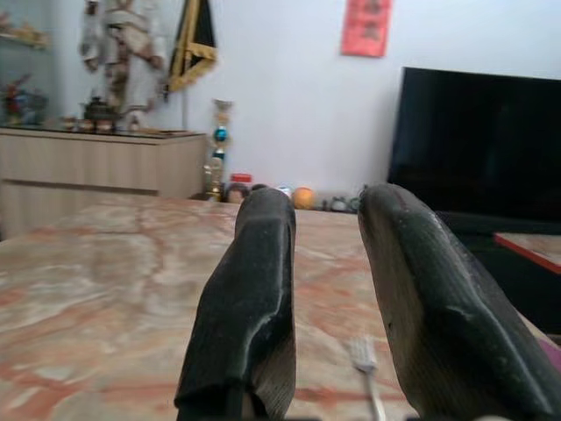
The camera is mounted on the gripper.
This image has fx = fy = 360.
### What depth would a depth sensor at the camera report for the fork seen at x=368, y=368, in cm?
The fork seen at x=368, y=368 appears at a camera distance of 33.1 centimetres.

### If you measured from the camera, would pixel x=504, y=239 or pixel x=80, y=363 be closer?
Pixel x=504, y=239 and pixel x=80, y=363 differ in depth, and the closer of them is pixel x=80, y=363.

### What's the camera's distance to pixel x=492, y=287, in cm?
In camera coordinates, pixel x=492, y=287 has a depth of 6.6 centimetres.

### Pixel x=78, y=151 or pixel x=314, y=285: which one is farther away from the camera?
Of pixel x=78, y=151 and pixel x=314, y=285, the one farther from the camera is pixel x=78, y=151.

